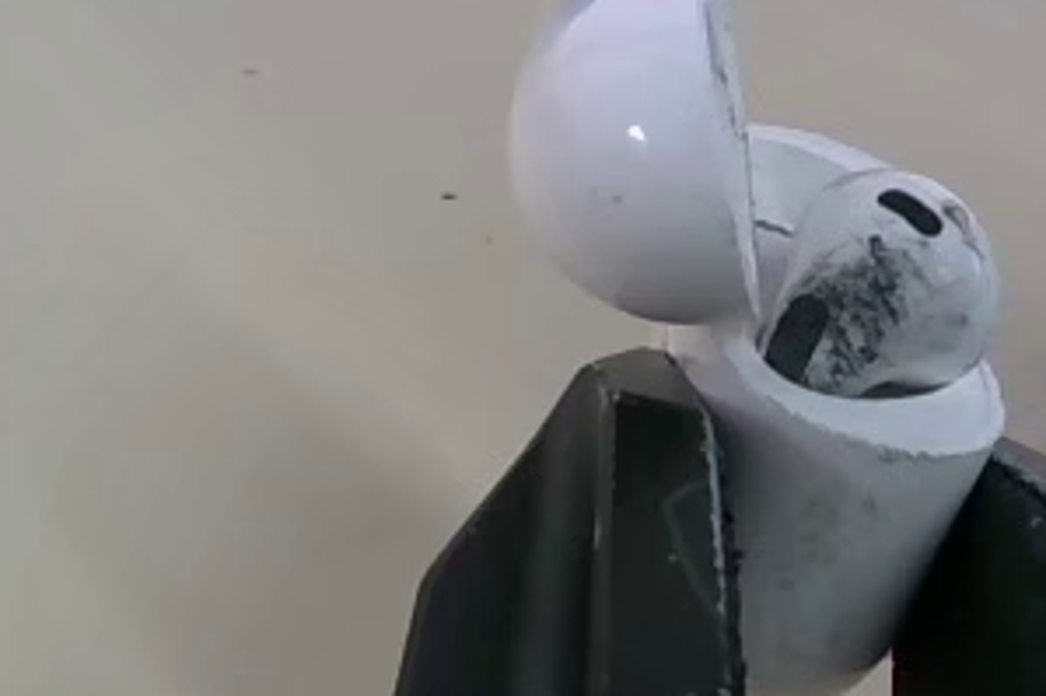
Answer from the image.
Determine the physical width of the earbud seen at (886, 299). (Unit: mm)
13 millimeters
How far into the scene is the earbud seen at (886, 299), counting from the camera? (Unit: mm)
78 millimeters
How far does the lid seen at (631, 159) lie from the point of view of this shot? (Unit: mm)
76 millimeters
